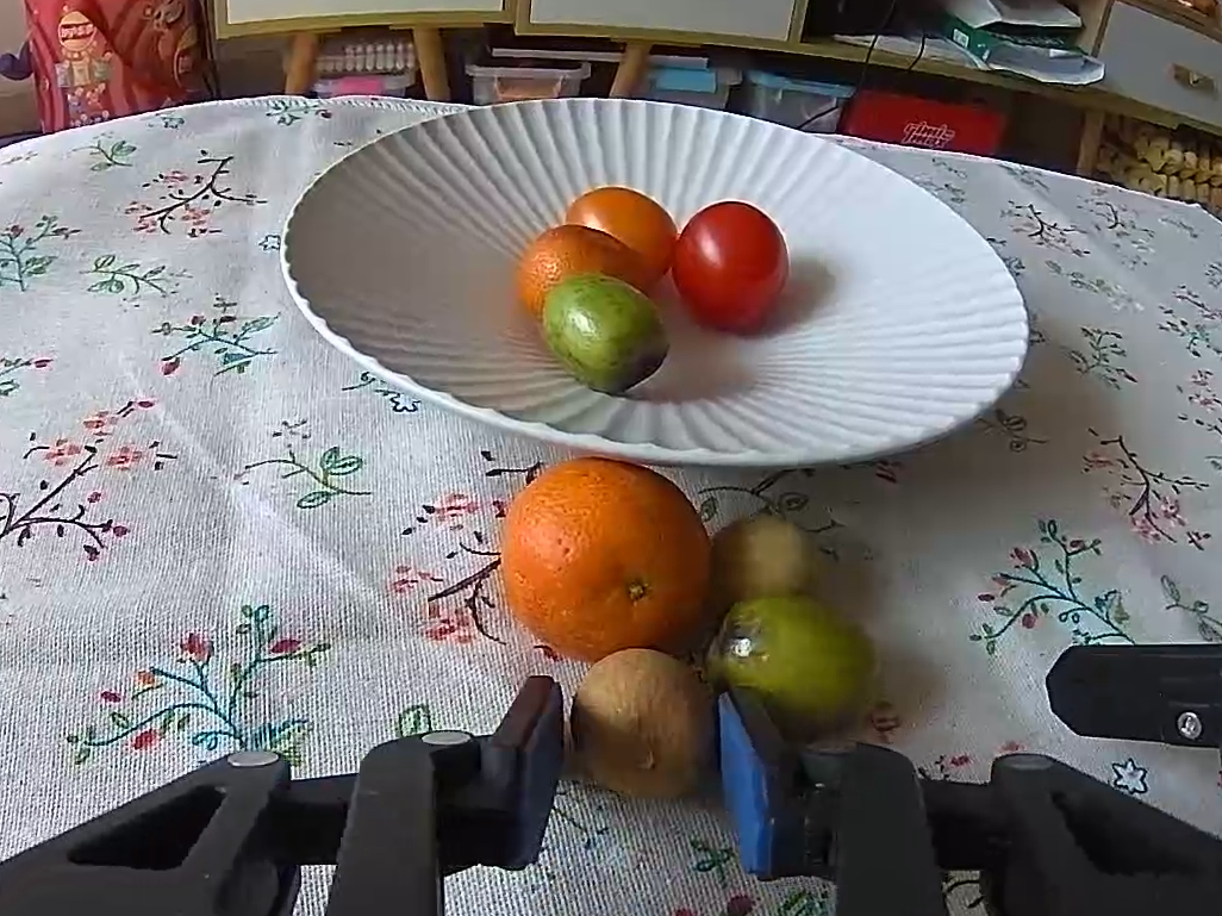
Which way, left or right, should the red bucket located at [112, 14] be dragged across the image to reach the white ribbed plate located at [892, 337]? right
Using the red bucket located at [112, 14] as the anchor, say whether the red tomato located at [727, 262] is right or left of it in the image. right
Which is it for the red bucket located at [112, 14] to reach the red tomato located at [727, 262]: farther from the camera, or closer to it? closer
